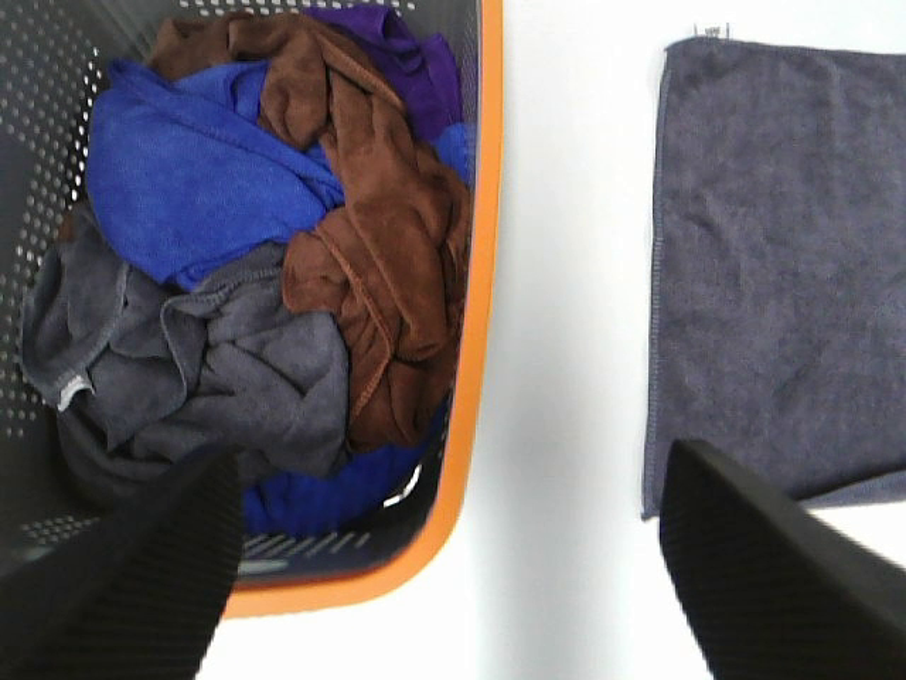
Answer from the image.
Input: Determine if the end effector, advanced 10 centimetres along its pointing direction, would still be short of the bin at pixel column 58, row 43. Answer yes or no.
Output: Yes.
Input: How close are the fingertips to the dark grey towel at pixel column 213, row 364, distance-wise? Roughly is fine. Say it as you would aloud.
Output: Thirty centimetres.
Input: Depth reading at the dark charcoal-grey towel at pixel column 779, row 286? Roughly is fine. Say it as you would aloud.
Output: Forty-seven centimetres.
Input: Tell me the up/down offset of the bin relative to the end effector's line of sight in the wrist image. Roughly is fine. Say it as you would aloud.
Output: Seven centimetres up.
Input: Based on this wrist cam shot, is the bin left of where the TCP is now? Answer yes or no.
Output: Yes.
